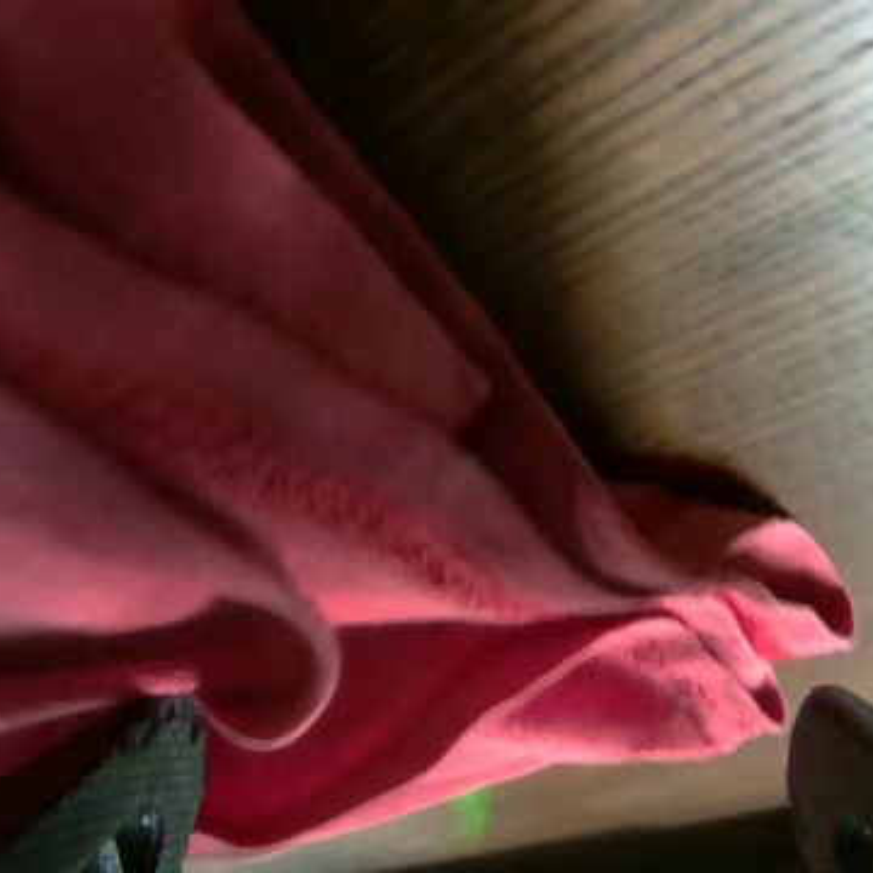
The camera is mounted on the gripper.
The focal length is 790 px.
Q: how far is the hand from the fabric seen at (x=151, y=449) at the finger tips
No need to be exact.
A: about 51 millimetres
